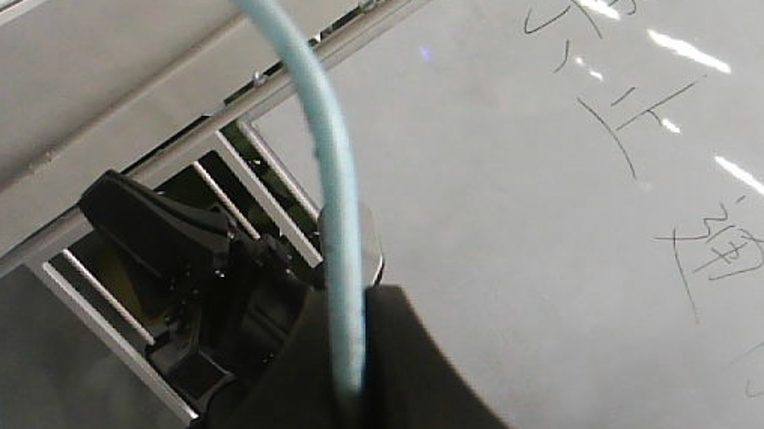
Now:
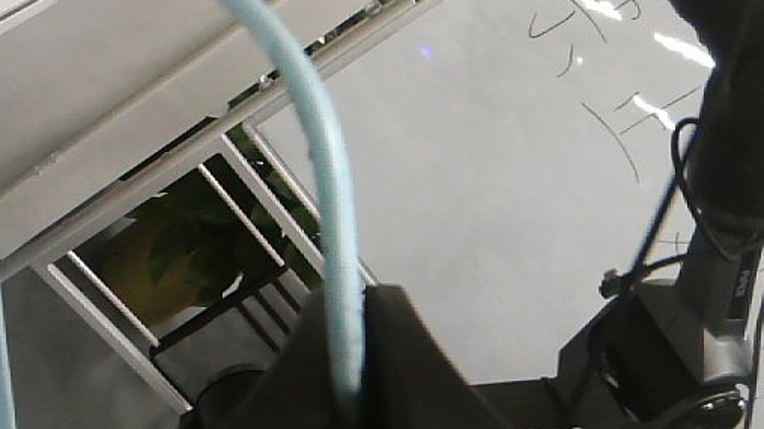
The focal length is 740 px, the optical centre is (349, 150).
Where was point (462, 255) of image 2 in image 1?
[458, 252]
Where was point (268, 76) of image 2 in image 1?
[265, 72]
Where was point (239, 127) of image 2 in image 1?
[234, 124]
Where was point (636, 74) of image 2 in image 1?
[632, 70]
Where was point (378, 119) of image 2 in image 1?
[373, 116]
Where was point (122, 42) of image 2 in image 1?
[117, 40]
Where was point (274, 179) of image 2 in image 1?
[270, 178]
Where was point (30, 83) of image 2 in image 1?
[25, 81]
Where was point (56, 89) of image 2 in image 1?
[51, 87]
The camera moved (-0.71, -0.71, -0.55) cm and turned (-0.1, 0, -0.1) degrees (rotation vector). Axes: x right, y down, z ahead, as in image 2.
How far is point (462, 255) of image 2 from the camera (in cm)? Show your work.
In image 1: (458, 252)
Lens distortion: small
Without the rotation = (458, 252) rotated by (0.1, 0, 0.1) degrees = (458, 251)
Shift in x = 458 - 462 = -4 px, too small to triangulate
Depth ≈ 119.6 cm
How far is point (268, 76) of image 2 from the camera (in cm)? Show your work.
In image 1: (265, 72)
Lens distortion: small
Without the rotation = (265, 72) rotated by (0.1, 0, 0.1) degrees = (265, 71)
Shift in y = 71 - 76 = -5 px, too small to triangulate
Depth ≈ 138.8 cm
